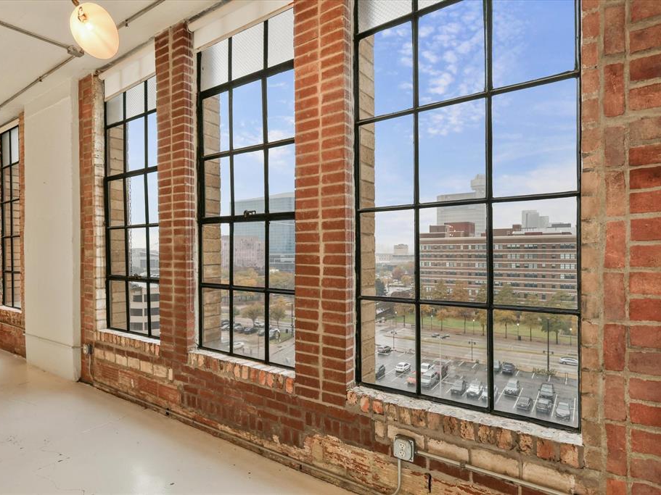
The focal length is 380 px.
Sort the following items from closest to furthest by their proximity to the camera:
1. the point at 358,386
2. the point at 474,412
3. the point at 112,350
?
the point at 474,412 → the point at 358,386 → the point at 112,350

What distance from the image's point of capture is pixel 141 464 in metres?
2.37

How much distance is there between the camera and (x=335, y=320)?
213cm

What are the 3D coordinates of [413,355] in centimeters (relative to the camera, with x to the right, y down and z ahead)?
(45, 58, 204)

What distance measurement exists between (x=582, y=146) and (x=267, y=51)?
79.0 inches

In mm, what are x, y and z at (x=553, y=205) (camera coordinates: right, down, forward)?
(981, -185, 1692)

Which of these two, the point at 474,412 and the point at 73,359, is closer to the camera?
the point at 474,412

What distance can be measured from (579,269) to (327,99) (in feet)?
5.00

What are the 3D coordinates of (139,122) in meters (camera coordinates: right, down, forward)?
(-1.80, -1.18, 3.47)

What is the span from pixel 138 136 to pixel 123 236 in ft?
3.24

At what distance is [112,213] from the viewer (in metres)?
3.72

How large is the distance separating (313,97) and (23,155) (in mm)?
4783

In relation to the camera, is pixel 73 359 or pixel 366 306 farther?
pixel 73 359

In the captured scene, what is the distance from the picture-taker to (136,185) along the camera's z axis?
350cm

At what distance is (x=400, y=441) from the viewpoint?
191 cm

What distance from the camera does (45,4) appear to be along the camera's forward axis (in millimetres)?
2623

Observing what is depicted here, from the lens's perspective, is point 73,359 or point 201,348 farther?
point 73,359

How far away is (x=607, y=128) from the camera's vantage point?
1500 millimetres

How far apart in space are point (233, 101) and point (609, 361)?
106 inches

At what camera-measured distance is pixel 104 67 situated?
3.60 m

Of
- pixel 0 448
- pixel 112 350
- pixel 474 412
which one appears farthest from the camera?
pixel 112 350

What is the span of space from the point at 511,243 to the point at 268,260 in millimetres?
1498

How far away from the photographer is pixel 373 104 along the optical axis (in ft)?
7.32
